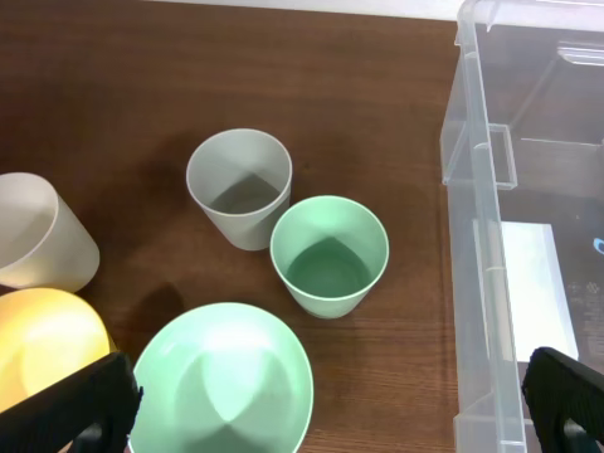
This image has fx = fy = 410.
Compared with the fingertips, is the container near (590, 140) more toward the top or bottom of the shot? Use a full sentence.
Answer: The container near (590, 140) is nearer the top of the shot than the fingertips.
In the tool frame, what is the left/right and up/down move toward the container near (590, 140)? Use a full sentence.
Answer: The alignment correction needed for the container near (590, 140) in the end effector's frame is 26 centimeters to the right and 3 centimeters down.
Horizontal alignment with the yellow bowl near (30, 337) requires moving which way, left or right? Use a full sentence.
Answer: Aligning the TCP with the yellow bowl near (30, 337) requires a shift to the left.
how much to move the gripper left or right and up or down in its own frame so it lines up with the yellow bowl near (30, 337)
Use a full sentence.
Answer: The alignment correction needed for the yellow bowl near (30, 337) in the gripper's own frame is 23 centimeters to the left and 14 centimeters down.
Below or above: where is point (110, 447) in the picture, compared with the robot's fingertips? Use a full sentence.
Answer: In the picture, point (110, 447) is below the robot's fingertips.
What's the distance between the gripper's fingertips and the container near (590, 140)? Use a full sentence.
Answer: The container near (590, 140) sits 43 centimeters from the gripper's fingertips.
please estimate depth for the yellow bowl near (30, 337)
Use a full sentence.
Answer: The range from the camera to the yellow bowl near (30, 337) is 31 centimeters.
